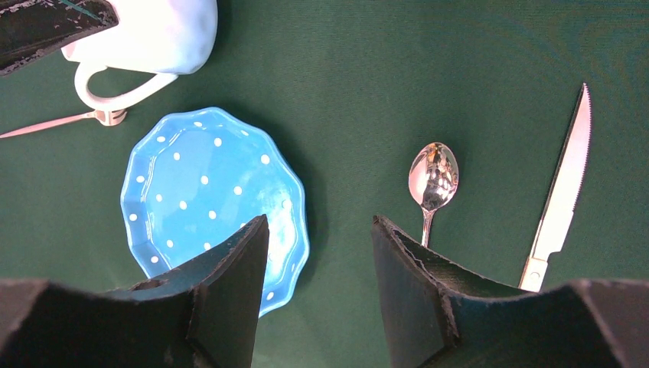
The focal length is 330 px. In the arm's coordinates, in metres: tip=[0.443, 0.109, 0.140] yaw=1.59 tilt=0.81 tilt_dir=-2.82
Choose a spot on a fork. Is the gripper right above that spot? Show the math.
Fork: at (113, 119)
Spot straight below the gripper: (366, 187)
Gap right in the picture: about -0.263 m
Gap up in the picture: about 0.059 m
Picture right, in the arm's axes = (cos(yaw), sin(yaw)) = (cos(1.59), sin(1.59)) = (-0.019, 1.000)
Picture up, in the arm's axes = (-sin(yaw), cos(yaw)) = (-1.000, -0.019)
Move = gap right * picture right + gap up * picture up = -0.263 * (-0.019, 1.000) + 0.059 * (-1.000, -0.019) = (-0.054, -0.264) m
Target = tip + move = (0.443, 0.109) + (-0.054, -0.264) = (0.389, -0.155) m
Length of the move = sqrt((-0.054)^2 + (-0.264)^2) = 0.269 m
Lined up (within 0.02 m)? 0.269 >= 0.02, so no
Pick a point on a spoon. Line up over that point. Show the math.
Spoon: at (433, 176)
Spot straight below the gripper: (366, 187)
Gap right in the picture: about 0.050 m
Gap up in the picture: about 0.012 m
Picture right, in the arm's axes = (cos(yaw), sin(yaw)) = (cos(1.59), sin(1.59)) = (-0.019, 1.000)
Picture up, in the arm's axes = (-sin(yaw), cos(yaw)) = (-1.000, -0.019)
Move = gap right * picture right + gap up * picture up = 0.050 * (-0.019, 1.000) + 0.012 * (-1.000, -0.019) = (-0.013, 0.050) m
Target = tip + move = (0.443, 0.109) + (-0.013, 0.050) = (0.430, 0.159) m
Length of the move = sqrt((-0.013)^2 + 0.050^2) = 0.052 m
Already lined up (within 0.02 m)? 0.052 >= 0.02, so no
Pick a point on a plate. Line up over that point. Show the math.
Plate: at (210, 175)
Spot straight below the gripper: (366, 187)
Gap right in the picture: about -0.143 m
Gap up in the picture: about 0.006 m
Picture right, in the arm's axes = (cos(yaw), sin(yaw)) = (cos(1.59), sin(1.59)) = (-0.019, 1.000)
Picture up, in the arm's axes = (-sin(yaw), cos(yaw)) = (-1.000, -0.019)
Move = gap right * picture right + gap up * picture up = -0.143 * (-0.019, 1.000) + 0.006 * (-1.000, -0.019) = (-0.003, -0.143) m
Target = tip + move = (0.443, 0.109) + (-0.003, -0.143) = (0.440, -0.034) m
Length of the move = sqrt((-0.003)^2 + (-0.143)^2) = 0.143 m
Already lined up (within 0.02 m)? 0.143 >= 0.02, so no
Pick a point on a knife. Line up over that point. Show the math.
Knife: at (569, 172)
Spot straight below the gripper: (366, 187)
Gap right in the picture: about 0.137 m
Gap up in the picture: about 0.016 m
Picture right, in the arm's axes = (cos(yaw), sin(yaw)) = (cos(1.59), sin(1.59)) = (-0.019, 1.000)
Picture up, in the arm's axes = (-sin(yaw), cos(yaw)) = (-1.000, -0.019)
Move = gap right * picture right + gap up * picture up = 0.137 * (-0.019, 1.000) + 0.016 * (-1.000, -0.019) = (-0.019, 0.137) m
Target = tip + move = (0.443, 0.109) + (-0.019, 0.137) = (0.424, 0.246) m
Length of the move = sqrt((-0.019)^2 + 0.137^2) = 0.138 m
Already lined up (within 0.02 m)? 0.138 >= 0.02, so no
